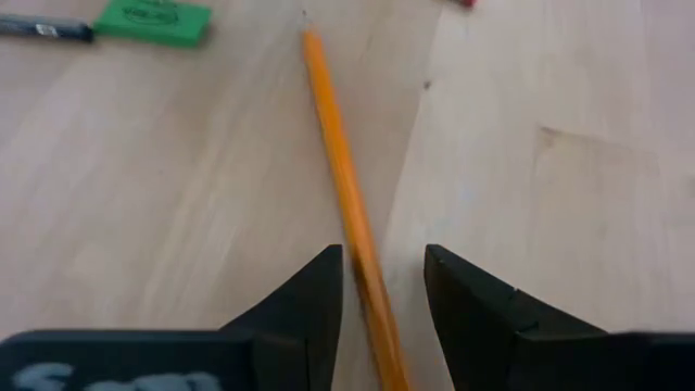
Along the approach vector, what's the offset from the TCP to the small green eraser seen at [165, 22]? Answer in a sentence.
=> Looking down the gripper's axis, the fingertips are behind the small green eraser seen at [165, 22] by 8.2 cm.
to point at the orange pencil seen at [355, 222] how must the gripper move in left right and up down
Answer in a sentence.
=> For the TCP to aim directly at the orange pencil seen at [355, 222], the required in-plane correction is 0.9 cm to the left and 0.5 cm up.
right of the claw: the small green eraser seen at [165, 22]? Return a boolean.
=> false
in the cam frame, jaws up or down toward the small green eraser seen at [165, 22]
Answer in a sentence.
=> In image space, the end effector points at the small green eraser seen at [165, 22] after moving up.
